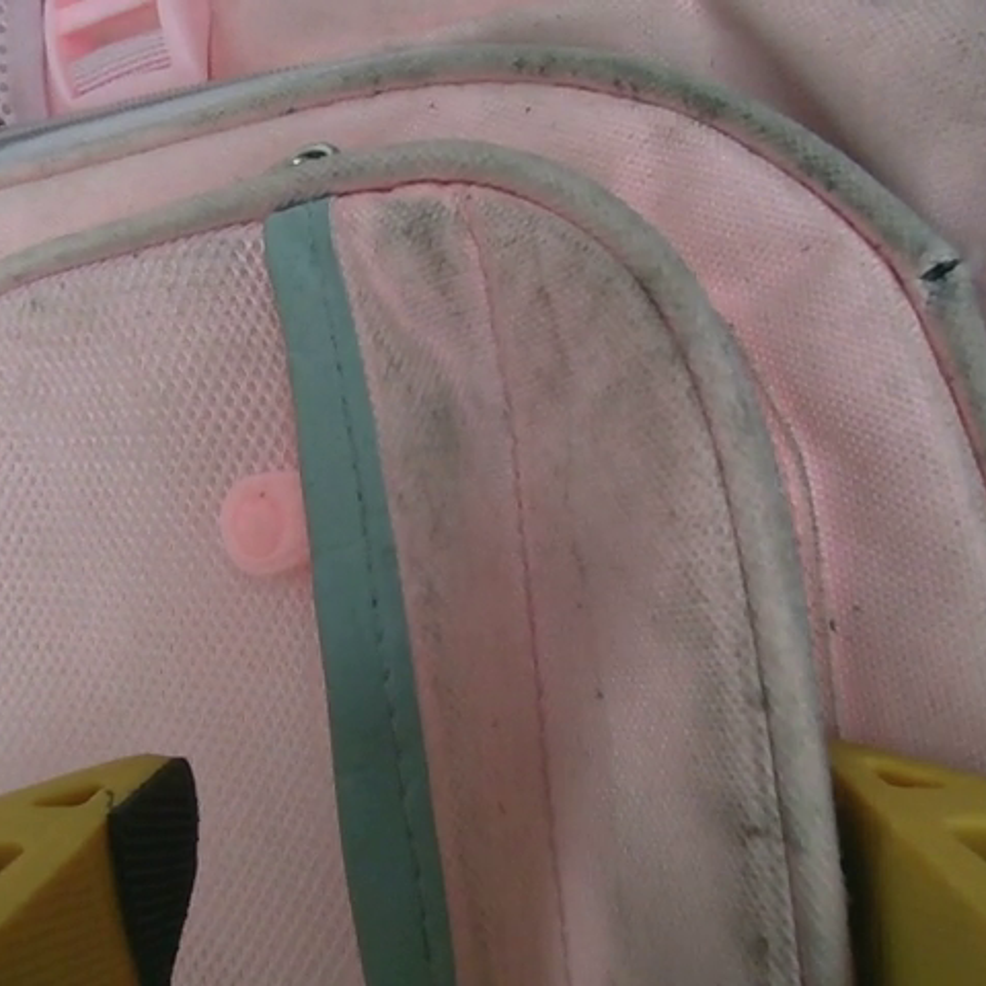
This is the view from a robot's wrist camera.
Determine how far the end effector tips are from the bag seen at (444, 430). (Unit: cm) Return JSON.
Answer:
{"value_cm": 4.2}
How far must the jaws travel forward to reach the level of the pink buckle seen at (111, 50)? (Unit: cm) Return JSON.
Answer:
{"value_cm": 10.6}
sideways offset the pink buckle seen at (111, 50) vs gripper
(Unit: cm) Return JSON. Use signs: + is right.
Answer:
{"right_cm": -7.2}
